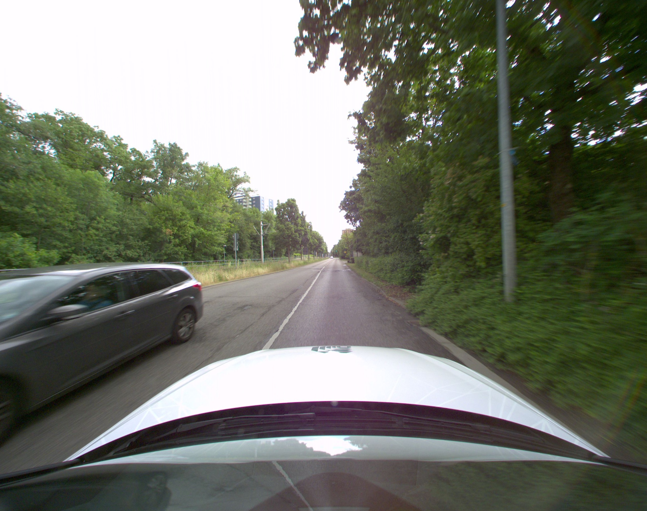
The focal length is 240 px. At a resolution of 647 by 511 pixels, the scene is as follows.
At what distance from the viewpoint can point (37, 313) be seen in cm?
234

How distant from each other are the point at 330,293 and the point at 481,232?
6.15 m

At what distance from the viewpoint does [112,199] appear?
30.2 metres

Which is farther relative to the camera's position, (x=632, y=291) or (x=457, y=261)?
(x=457, y=261)

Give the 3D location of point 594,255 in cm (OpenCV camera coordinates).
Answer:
(347, 2, 316)

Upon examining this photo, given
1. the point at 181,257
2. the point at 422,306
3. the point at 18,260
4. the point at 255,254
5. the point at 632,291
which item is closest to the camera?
the point at 632,291

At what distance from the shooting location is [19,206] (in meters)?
22.9

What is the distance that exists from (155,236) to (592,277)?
40.1 metres

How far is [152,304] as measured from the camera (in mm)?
3655

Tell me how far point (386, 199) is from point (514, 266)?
6.94 m

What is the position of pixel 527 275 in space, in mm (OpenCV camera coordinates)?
(3185, 331, 3874)

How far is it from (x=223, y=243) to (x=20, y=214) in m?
25.0

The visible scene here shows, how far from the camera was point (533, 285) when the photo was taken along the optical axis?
3.67 m

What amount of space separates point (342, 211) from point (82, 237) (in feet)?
98.1

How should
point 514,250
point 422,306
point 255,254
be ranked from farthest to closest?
point 255,254
point 422,306
point 514,250

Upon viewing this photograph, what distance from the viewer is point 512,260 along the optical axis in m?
3.96

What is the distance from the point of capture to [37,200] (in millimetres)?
21977

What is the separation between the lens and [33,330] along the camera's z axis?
2285 millimetres

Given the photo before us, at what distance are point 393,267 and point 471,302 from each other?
6.71 meters

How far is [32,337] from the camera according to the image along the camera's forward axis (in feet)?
7.44

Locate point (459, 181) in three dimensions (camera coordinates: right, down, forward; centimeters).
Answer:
(266, -145, 491)

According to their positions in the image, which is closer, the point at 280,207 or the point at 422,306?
the point at 422,306

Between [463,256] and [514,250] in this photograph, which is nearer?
[514,250]
